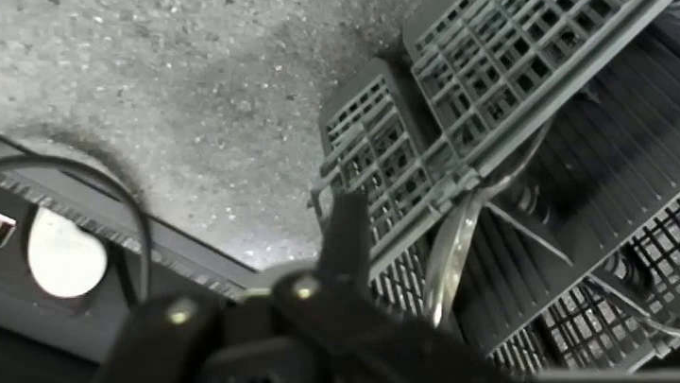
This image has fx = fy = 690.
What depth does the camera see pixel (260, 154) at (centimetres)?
35 cm
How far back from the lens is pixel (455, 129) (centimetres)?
24 cm
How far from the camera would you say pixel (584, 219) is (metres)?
0.27 m
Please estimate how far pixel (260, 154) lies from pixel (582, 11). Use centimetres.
18 cm
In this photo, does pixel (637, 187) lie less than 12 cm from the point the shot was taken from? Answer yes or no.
No
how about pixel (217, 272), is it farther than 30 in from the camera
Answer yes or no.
No
